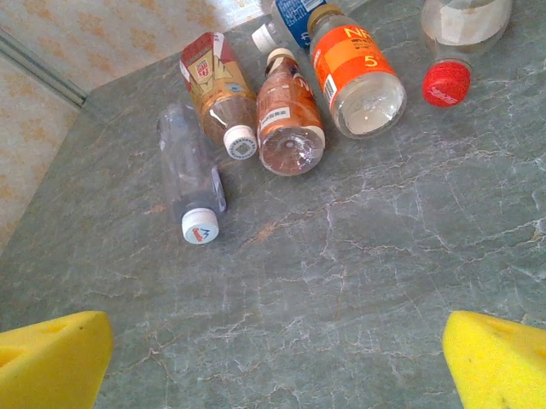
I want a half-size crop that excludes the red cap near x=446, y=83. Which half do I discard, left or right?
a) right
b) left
a
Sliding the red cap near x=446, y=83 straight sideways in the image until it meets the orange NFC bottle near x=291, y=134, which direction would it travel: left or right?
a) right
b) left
b
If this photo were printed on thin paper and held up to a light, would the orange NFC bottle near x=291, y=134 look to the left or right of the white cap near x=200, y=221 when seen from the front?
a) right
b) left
a
